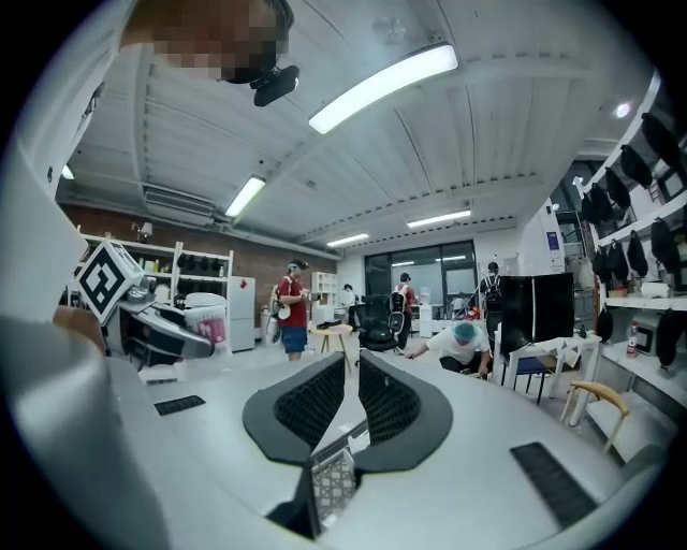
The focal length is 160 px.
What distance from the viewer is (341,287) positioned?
238.29 inches

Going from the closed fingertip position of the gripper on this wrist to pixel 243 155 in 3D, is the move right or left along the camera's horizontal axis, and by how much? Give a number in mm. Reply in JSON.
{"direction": "left", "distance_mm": 1398}

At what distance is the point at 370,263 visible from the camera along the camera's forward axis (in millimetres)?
5772

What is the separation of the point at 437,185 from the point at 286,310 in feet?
9.897

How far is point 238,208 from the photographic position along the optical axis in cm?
222.8

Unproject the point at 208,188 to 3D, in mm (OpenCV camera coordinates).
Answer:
(-2439, -1479, 2077)

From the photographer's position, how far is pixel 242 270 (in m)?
3.560

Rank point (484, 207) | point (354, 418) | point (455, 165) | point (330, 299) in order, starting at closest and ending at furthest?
point (354, 418)
point (455, 165)
point (484, 207)
point (330, 299)

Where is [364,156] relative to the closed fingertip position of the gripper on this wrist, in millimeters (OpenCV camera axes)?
(185, -1588, 1733)

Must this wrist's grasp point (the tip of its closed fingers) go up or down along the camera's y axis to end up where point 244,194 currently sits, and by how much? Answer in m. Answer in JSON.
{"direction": "up", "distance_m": 1.161}

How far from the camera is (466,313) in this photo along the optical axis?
12.373 ft

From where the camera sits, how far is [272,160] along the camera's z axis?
5.917 ft

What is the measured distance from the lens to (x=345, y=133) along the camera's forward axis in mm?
1495

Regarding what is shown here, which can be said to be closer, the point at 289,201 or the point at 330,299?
the point at 289,201

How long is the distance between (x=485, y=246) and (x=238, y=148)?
17.743 feet

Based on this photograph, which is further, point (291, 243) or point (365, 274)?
point (365, 274)

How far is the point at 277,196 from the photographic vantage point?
262.7 cm

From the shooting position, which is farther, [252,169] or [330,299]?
[330,299]

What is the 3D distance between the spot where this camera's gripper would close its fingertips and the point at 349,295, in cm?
555.3

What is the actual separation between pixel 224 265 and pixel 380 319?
10.775 feet

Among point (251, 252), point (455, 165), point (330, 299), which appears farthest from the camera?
point (330, 299)

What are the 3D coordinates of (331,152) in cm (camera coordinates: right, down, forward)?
(-24.7, -154.7, 176.5)

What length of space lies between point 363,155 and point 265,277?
366.0cm

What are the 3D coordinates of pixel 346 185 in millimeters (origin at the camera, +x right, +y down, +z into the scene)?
(-74, -1450, 2451)

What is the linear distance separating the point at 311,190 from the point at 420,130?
6.132ft

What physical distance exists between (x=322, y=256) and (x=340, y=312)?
198.5 centimetres

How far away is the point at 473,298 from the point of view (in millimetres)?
3744
